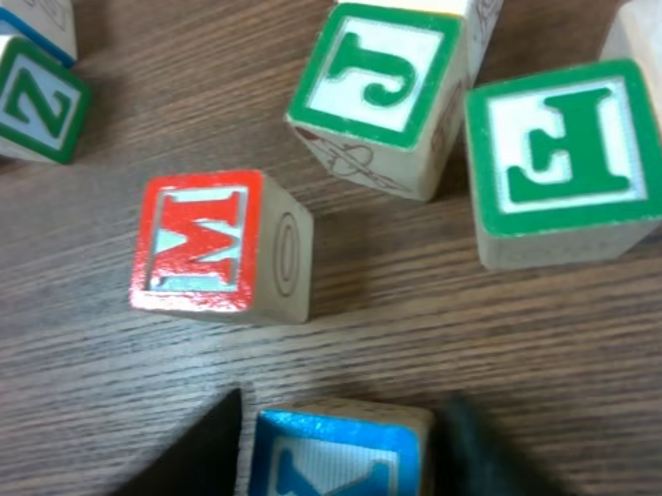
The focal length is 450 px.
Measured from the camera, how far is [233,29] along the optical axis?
152 millimetres

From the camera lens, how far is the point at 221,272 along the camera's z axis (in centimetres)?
9.5

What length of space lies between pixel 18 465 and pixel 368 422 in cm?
12.1

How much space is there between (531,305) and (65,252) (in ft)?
0.474

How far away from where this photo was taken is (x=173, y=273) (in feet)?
0.323

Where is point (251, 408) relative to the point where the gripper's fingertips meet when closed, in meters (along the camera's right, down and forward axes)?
(-0.023, 0.007, 0.022)

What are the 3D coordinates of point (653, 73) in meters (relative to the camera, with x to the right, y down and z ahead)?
(0.057, -0.031, 0.076)

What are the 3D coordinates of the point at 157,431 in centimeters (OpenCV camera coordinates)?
(-4.8, 5.1, 12.4)

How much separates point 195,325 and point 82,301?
1.73 inches

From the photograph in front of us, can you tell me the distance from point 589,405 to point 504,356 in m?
0.020

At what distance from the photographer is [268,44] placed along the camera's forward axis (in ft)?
0.478

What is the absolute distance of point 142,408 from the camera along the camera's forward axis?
5.02 inches

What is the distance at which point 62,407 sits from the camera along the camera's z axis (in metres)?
0.136

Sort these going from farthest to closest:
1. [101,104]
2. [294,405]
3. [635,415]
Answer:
[101,104] → [294,405] → [635,415]

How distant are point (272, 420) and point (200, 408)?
0.048 m

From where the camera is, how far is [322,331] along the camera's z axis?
116 mm

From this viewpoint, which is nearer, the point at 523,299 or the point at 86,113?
the point at 523,299

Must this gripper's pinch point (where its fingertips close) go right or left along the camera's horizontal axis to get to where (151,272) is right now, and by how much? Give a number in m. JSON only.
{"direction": "left", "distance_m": 0.043}

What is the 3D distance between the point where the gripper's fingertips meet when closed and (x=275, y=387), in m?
0.028

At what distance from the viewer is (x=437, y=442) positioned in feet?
0.330

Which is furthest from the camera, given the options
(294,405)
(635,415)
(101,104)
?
(101,104)

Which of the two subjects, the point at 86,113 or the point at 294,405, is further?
the point at 86,113

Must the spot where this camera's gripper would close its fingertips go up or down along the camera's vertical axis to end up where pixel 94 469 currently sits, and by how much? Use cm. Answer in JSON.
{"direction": "down", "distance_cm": 2.8}

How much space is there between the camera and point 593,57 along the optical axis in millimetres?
111

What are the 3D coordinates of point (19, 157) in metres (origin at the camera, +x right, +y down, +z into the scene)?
(-0.113, -0.033, 0.164)

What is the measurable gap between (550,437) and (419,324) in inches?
1.45

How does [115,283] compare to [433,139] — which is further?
[115,283]
